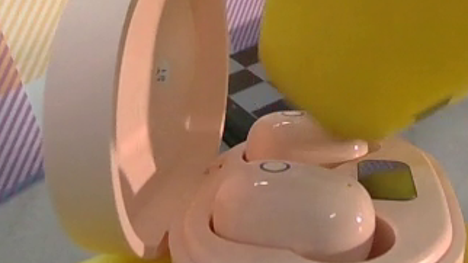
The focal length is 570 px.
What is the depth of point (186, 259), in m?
0.07
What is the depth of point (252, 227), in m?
0.07
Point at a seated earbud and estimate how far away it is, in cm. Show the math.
Location: (313, 212)
Endpoints: (219, 190), (373, 226)
Apparent span = √((373 - 219)² + (226 - 190)²) = 158 px
Physical span ≈ 2.0 cm
Distance from the camera = focal length × physical span / apparent span = 570 × 2.0 / 158 = 7.2 cm
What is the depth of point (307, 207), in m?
0.07
